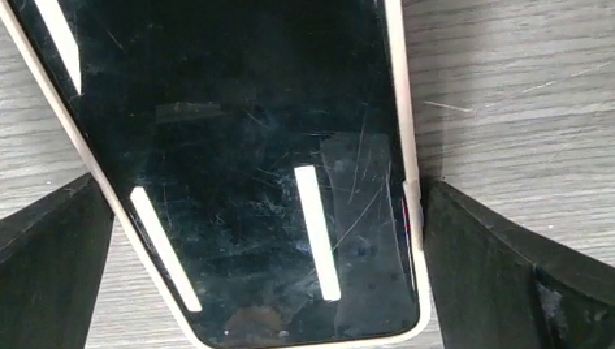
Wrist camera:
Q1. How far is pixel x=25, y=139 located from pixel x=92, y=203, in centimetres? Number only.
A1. 3

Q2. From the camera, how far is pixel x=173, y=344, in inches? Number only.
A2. 8

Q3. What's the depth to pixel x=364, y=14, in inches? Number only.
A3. 4

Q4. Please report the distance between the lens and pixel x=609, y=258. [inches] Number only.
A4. 7

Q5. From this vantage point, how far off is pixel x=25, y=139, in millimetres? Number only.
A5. 141

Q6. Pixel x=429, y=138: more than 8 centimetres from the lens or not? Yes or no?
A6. Yes

